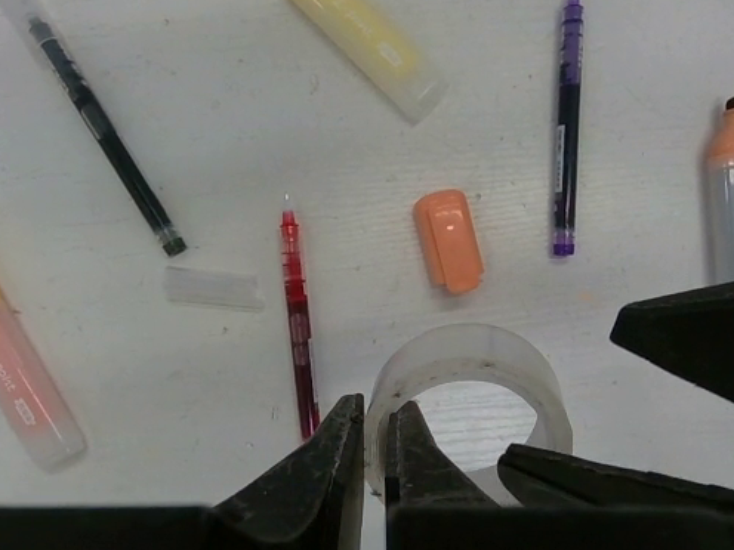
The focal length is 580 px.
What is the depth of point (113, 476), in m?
0.273
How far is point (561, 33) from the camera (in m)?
0.262
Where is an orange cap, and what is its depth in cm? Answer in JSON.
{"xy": [444, 219], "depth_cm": 25.3}
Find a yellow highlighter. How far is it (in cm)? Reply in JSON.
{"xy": [342, 12], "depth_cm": 24.5}
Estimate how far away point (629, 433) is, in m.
0.283
